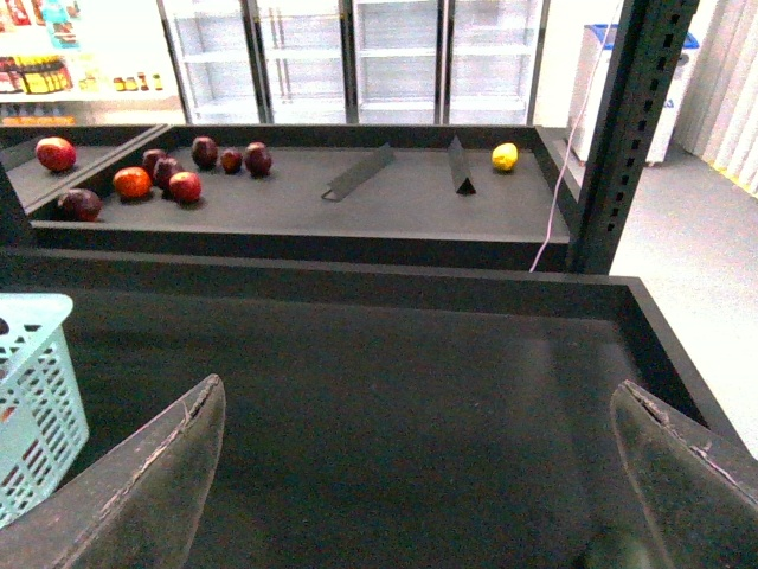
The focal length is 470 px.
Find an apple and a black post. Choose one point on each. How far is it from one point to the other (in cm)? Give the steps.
Apple: pixel (56, 153), depth ≈ 134.9 cm
Black post: pixel (651, 34), depth ≈ 56.8 cm
Gap across the image ≈ 126.8 cm
Depth gap = 134.9 − 56.8 = 78.1 cm
Straight-line distance = √(gap across the image² + depth gap²) = √(126.8² + 78.1²) = 148.9 cm
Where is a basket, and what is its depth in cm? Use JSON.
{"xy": [43, 423], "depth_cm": 47.2}
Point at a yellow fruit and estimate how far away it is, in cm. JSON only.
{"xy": [506, 153], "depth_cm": 130.4}
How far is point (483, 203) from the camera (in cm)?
113.4
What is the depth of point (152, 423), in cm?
7.8
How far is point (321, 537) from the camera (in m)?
0.474
